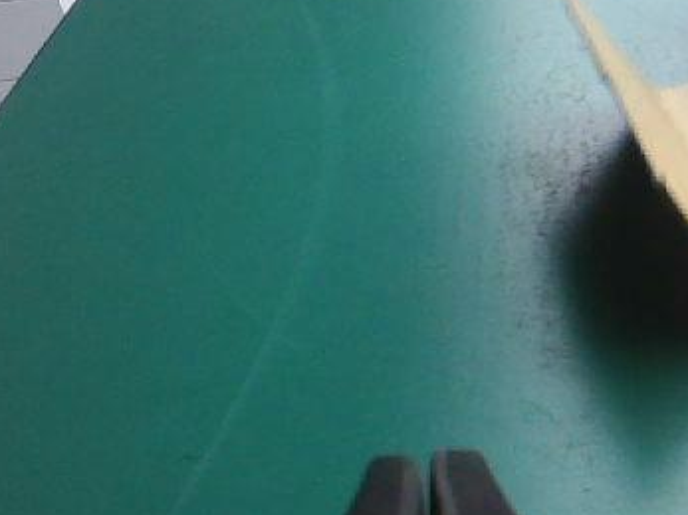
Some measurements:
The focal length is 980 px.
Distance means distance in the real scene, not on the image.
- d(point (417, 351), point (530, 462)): 68 mm
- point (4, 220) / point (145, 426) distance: 167 mm
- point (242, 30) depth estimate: 609 mm
